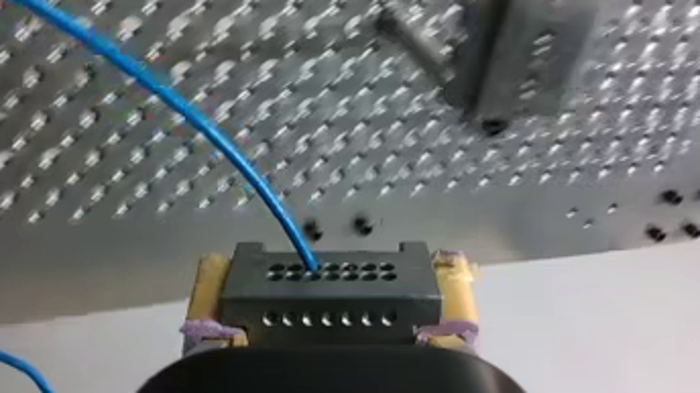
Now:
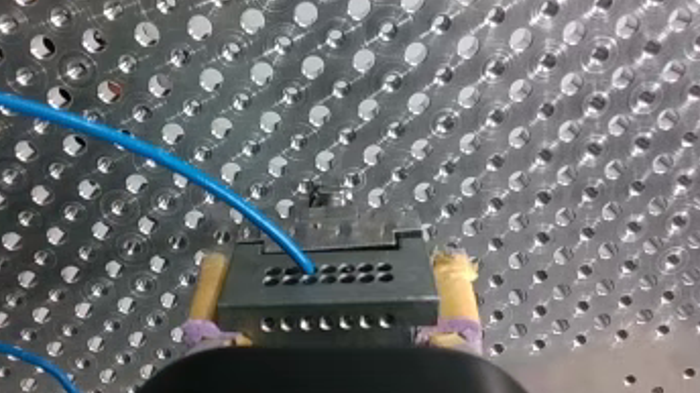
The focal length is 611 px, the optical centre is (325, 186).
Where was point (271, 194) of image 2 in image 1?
[342, 13]
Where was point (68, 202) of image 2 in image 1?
out of view
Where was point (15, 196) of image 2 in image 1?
out of view
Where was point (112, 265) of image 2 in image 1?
[175, 70]
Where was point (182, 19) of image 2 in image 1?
out of view
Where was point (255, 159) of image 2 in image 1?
out of view
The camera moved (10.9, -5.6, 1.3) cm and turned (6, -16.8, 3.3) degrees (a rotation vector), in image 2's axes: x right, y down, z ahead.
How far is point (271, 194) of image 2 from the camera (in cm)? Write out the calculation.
Match in image 1: (342, 13)
Lens distortion: small
Without the rotation = (342, 13) rotated by (-6, 16.8, -3.3) degrees = (517, 68)
Shift in x = 517 − 271 = 246 px
Pixels from centre = 517 − 325 = 192 px
Depth = (focal length × move right − pixels from centre × move ahead) / shift = (611 × 10.9 − 192 × 1.3) / 246 = (6659.9 − 249.6) / 246 = 6410.3 / 246 = 26.1 cm
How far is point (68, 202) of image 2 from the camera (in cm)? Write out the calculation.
Match in image 1: out of view, so can't triangulate
Estimated depth ≈ 26.0 cm
